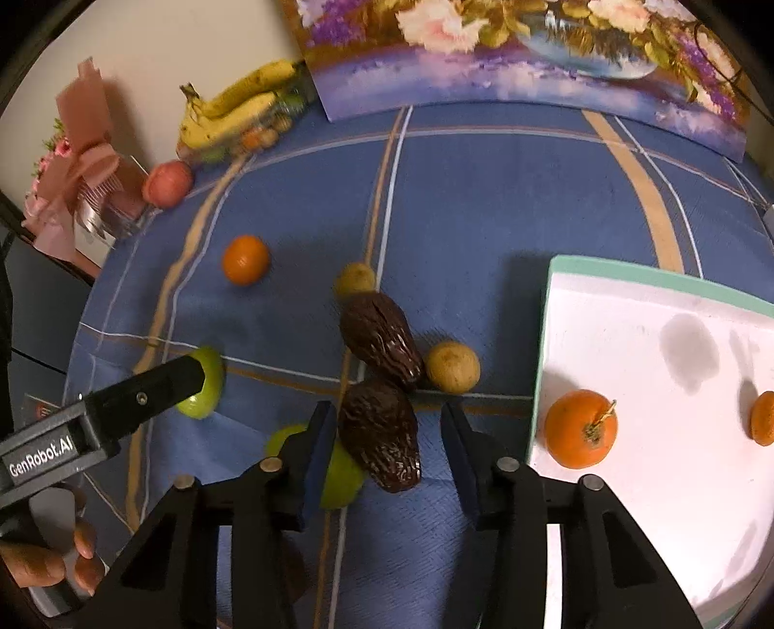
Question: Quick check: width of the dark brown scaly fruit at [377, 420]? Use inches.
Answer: 1.3 in

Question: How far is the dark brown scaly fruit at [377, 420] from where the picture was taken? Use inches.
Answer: 4.9 in

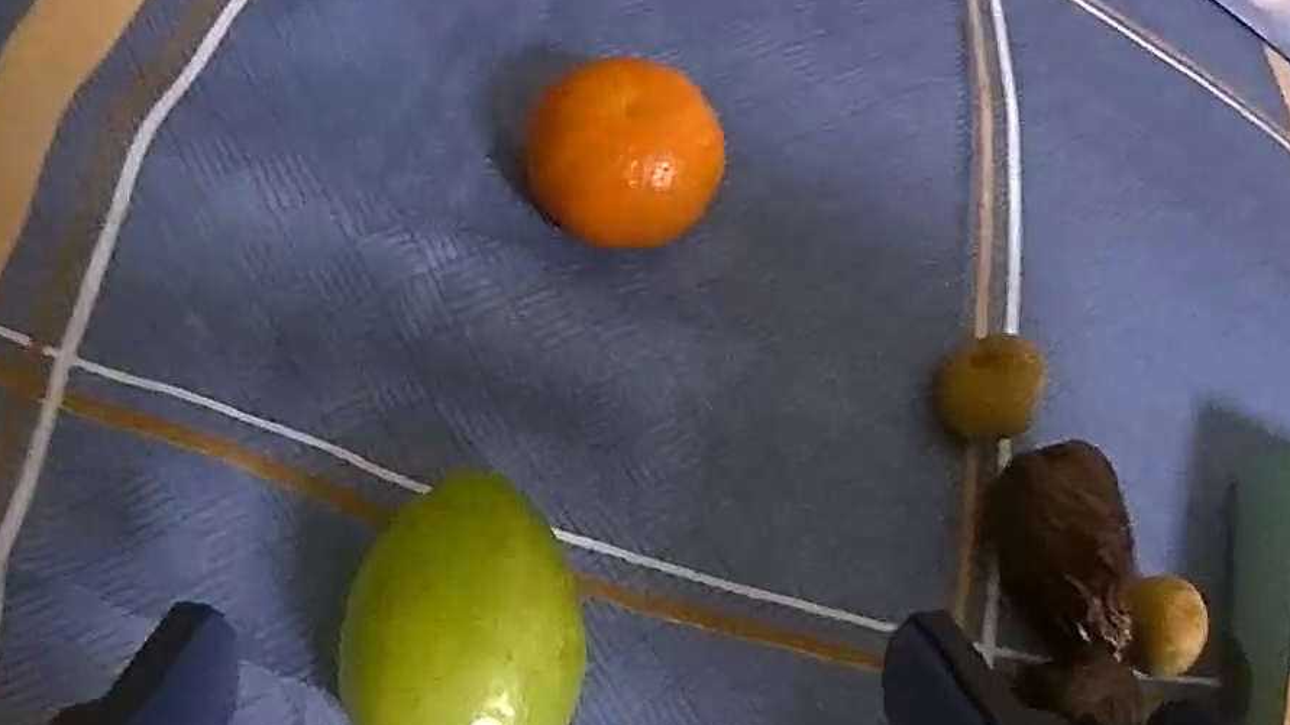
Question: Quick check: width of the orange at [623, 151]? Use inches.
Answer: 1.5 in

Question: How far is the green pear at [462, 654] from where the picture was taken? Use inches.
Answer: 4.8 in

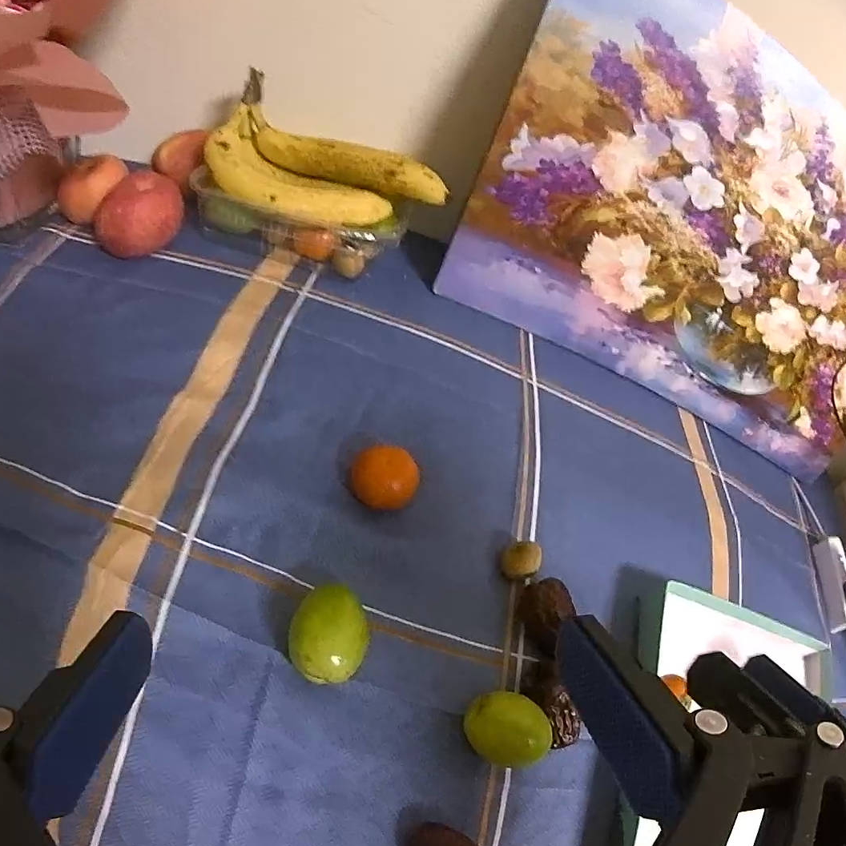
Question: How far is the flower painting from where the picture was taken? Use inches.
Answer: 12.1 in

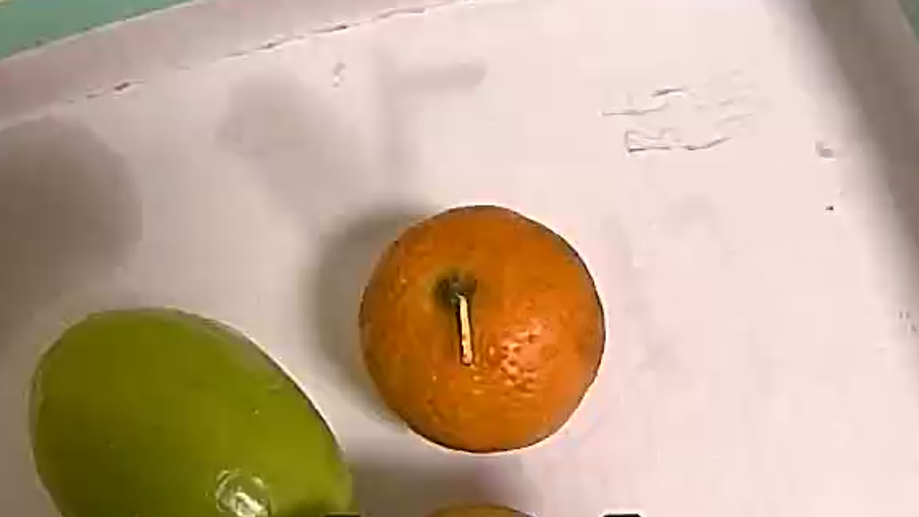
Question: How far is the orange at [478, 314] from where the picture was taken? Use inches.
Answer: 5.2 in

